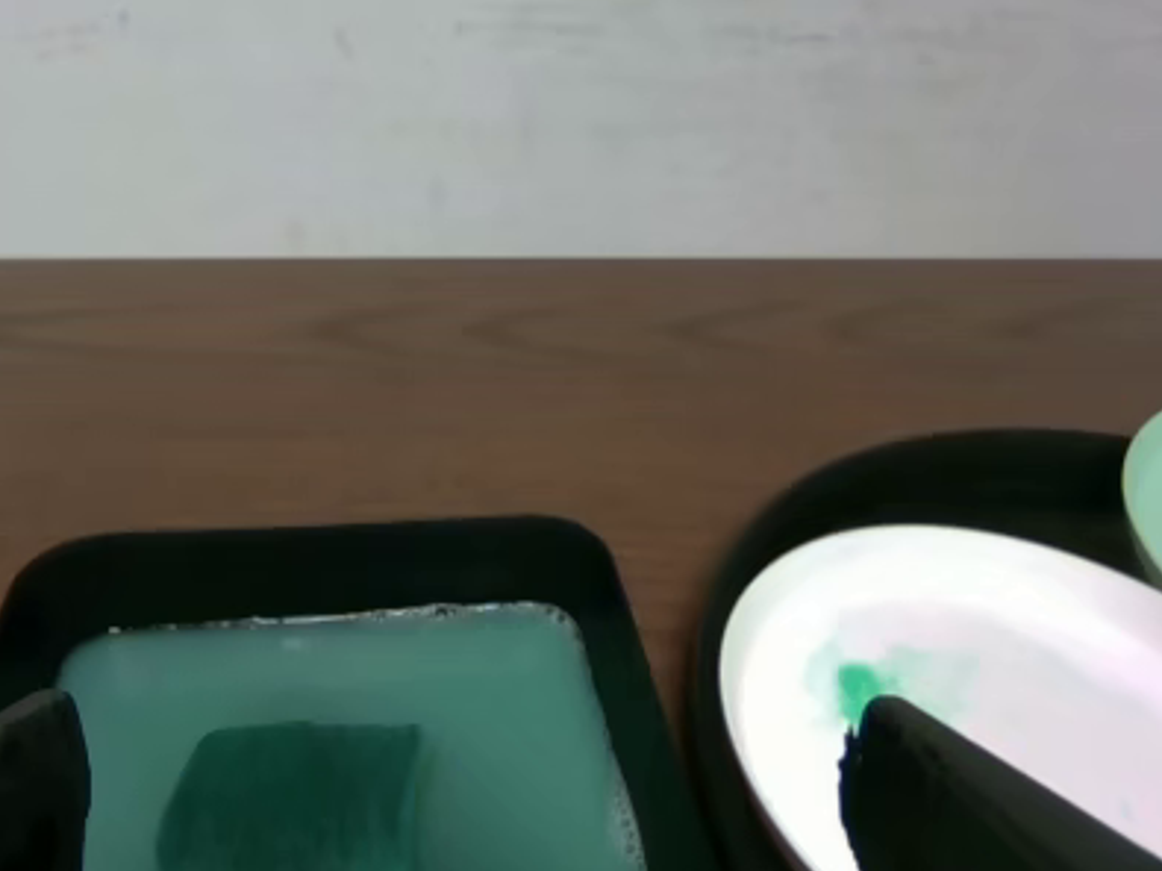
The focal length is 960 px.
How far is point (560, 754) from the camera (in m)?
0.283
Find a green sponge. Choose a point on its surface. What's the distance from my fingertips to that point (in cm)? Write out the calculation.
Where the fingertips would meet: at (459, 747), depth ≈ 9.5 cm
Green sponge: at (289, 845), depth ≈ 23.3 cm
Ahead = object depth − fingertip depth = 23.3 − 9.5 = 13.8 cm
Right of the fingertips ≈ -4.3 cm
Down from the fingertips ≈ 7.3 cm
Total distance = √(ahead² + right² + down²) = √(13.8² + (-4.3)² + 7.3²) = 16.2 cm
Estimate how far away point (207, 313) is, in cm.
53.6
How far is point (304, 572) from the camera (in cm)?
33.2
